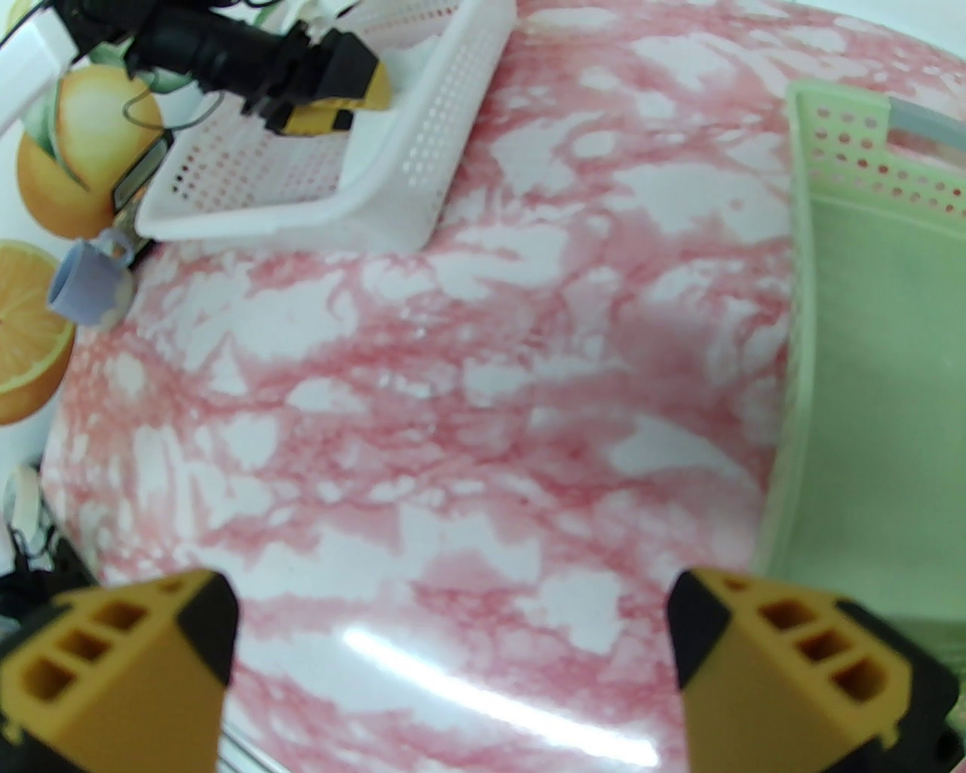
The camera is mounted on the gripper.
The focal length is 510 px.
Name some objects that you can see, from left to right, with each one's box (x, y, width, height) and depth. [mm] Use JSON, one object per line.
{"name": "light purple mug", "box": [48, 228, 87, 103], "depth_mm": 436}
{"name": "white plastic basket", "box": [137, 0, 379, 252], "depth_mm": 379}

